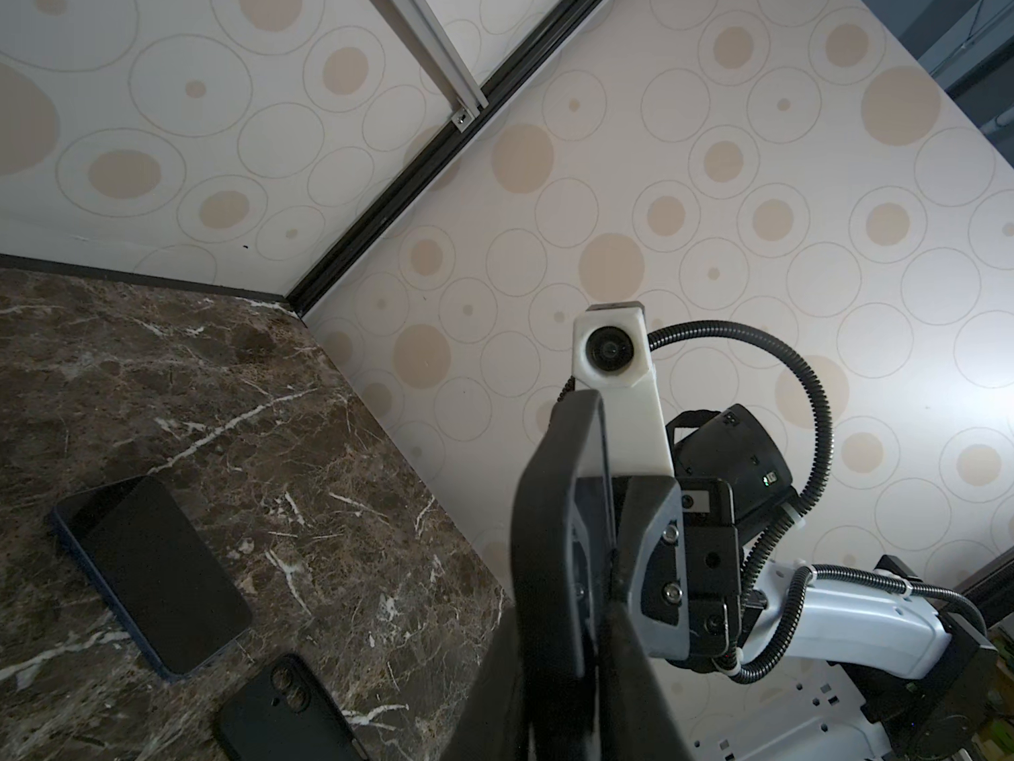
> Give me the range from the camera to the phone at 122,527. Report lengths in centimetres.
33.4 centimetres
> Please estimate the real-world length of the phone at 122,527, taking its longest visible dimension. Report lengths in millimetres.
145 millimetres
